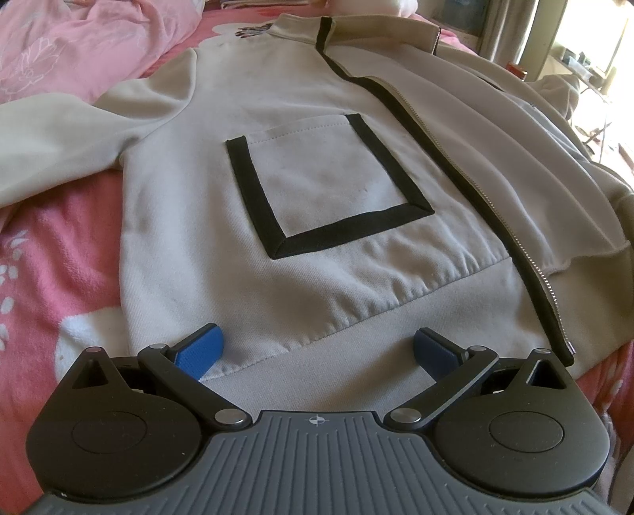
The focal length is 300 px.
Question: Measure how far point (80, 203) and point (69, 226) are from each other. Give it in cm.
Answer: roughly 2.4cm

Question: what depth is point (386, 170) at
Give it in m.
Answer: roughly 0.204m

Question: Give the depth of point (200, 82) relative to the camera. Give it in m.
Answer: roughly 0.264m

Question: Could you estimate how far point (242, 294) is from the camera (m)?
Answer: roughly 0.149m

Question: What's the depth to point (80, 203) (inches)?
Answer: roughly 7.4in

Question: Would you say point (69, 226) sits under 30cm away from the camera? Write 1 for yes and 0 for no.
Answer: 1

